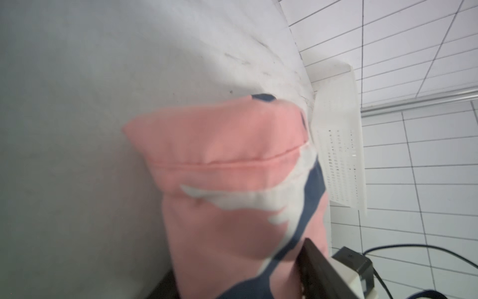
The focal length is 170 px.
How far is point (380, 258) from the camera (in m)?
0.552
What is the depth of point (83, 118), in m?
0.063
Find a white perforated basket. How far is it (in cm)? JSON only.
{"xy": [336, 125], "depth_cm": 38.7}
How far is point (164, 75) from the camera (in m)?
0.093
